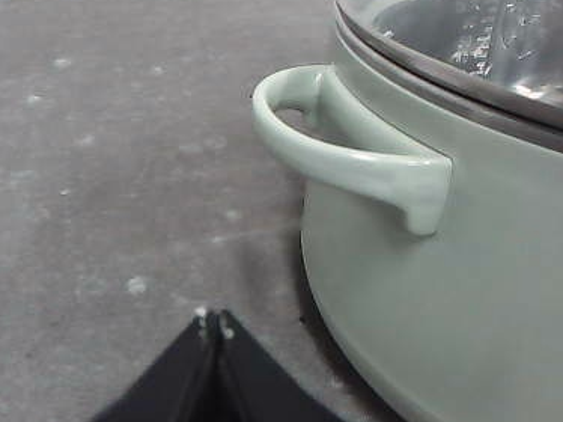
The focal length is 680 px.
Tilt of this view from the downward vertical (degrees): 56°
